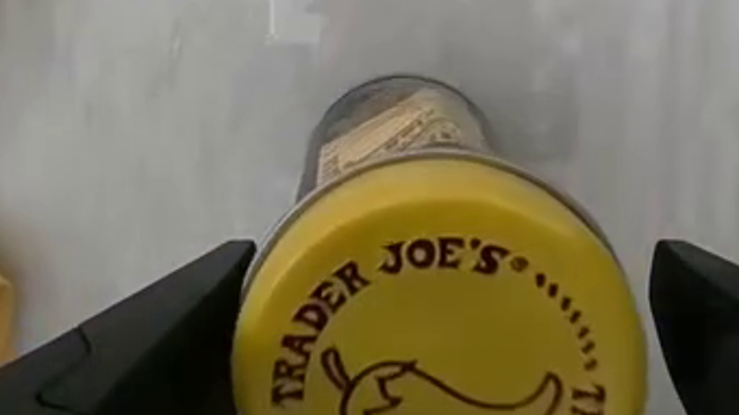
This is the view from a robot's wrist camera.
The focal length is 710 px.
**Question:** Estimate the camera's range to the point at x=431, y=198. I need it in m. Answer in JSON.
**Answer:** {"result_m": 0.074}

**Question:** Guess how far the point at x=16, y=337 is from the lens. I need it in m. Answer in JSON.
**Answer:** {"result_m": 0.199}

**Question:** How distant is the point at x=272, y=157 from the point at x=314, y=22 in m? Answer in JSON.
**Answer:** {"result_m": 0.037}

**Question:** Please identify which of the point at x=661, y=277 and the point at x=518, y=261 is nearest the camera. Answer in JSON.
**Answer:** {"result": "point at x=518, y=261"}

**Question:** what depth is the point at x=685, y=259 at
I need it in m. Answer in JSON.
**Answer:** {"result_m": 0.096}

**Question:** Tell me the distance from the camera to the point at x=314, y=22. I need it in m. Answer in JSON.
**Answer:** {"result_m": 0.176}

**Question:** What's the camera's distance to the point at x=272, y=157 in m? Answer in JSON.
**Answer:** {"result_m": 0.187}

